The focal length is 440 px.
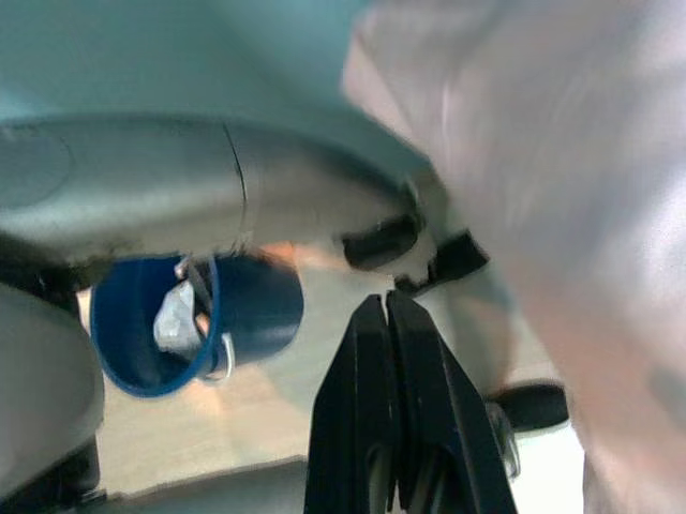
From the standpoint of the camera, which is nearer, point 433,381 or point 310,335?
point 433,381

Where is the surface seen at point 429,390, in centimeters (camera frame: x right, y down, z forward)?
(1.5, 2.3, 7.3)

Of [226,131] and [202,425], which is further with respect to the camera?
[202,425]

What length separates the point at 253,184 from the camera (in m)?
0.288

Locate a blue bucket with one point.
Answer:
[257,310]

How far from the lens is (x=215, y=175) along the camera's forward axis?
273 mm

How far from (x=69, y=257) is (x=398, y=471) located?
24.5 cm

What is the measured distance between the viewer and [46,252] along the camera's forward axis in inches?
9.26

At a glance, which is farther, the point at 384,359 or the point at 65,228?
the point at 65,228

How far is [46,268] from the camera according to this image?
0.243 m

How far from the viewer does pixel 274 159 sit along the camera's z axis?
299mm

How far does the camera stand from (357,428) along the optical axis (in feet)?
0.222

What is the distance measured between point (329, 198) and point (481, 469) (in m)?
0.285

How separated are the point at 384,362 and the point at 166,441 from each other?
91.0 cm

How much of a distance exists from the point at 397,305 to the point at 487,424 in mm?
30

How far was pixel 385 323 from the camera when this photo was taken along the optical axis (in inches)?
3.48

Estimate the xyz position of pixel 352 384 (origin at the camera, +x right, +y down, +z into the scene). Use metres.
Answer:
(0.002, 0.023, 0.075)

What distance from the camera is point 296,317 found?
2.383ft
